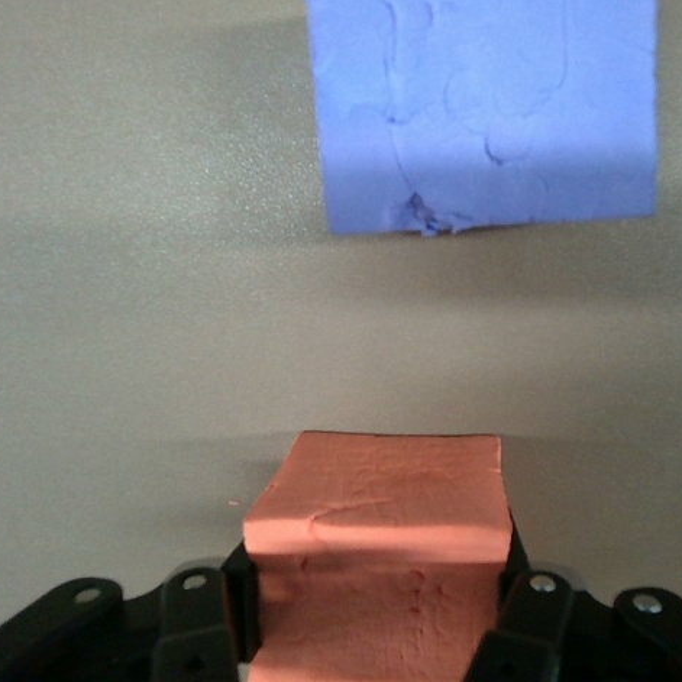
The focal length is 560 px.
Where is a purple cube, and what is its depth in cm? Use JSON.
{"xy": [485, 104], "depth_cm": 10.0}
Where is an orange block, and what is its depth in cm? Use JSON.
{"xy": [380, 543], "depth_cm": 12.2}
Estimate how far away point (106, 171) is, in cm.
16.1
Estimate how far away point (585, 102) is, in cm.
9.9
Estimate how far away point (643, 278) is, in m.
0.16
